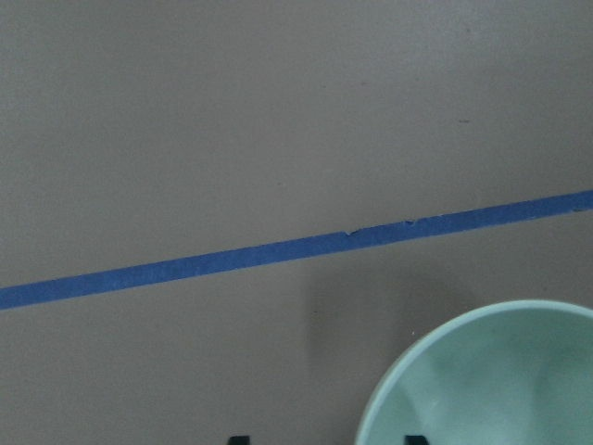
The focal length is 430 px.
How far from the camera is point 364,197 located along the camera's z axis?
0.214m

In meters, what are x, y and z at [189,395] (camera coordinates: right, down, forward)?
(-0.048, 0.076, 0.193)

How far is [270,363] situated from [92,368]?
8.0 cm

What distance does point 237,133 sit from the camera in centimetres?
21.7

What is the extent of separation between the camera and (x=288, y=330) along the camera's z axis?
20.0 cm

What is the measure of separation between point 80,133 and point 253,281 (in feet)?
0.371

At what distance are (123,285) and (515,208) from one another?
0.194 meters

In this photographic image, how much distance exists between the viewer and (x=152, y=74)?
22.0 centimetres

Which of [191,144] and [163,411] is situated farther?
[191,144]

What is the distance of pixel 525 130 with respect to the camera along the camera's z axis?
22.4cm

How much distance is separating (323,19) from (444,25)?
0.066 metres

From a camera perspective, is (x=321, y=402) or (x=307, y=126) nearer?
(x=321, y=402)

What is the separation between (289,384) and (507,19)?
0.224 meters

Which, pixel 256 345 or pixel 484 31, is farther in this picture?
pixel 484 31

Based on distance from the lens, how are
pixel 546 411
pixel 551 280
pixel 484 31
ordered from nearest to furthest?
pixel 546 411 < pixel 551 280 < pixel 484 31

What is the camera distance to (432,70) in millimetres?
228

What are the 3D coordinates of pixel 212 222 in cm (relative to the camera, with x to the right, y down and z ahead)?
(-4.1, -0.1, 20.8)

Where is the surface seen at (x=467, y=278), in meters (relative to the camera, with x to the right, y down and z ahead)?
(0.083, 0.026, 0.209)

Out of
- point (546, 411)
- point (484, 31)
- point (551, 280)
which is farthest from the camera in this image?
point (484, 31)

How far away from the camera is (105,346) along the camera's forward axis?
0.640 feet

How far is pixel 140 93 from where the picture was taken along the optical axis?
218 mm

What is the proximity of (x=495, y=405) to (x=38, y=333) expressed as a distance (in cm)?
20.8

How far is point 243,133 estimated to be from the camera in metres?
0.217
